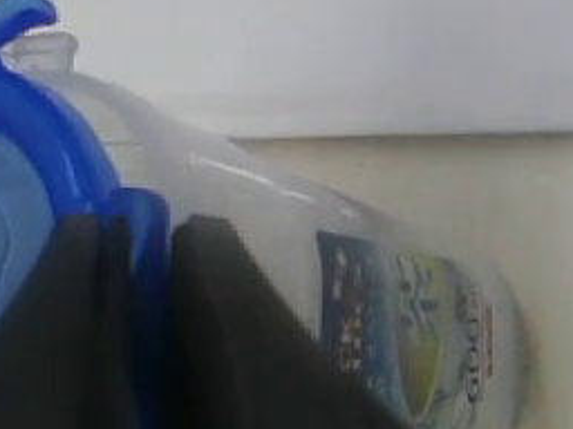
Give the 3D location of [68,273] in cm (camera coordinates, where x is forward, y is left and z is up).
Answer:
(9.9, 2.0, -0.5)

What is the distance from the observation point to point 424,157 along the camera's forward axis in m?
0.316

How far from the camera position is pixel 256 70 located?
1.135ft

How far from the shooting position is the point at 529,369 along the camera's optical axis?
29.6 centimetres

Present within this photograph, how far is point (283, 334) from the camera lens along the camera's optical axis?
92mm

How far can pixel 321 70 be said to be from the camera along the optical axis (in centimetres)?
33.5

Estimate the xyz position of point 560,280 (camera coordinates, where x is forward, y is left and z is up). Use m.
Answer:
(0.295, -0.068, -0.016)

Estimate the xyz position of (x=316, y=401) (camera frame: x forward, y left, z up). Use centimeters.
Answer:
(8.1, -0.2, -1.3)

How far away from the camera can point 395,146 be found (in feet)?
1.054

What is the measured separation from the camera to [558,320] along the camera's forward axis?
11.57 inches

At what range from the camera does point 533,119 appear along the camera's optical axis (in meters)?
0.299

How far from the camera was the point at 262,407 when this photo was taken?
3.13 inches
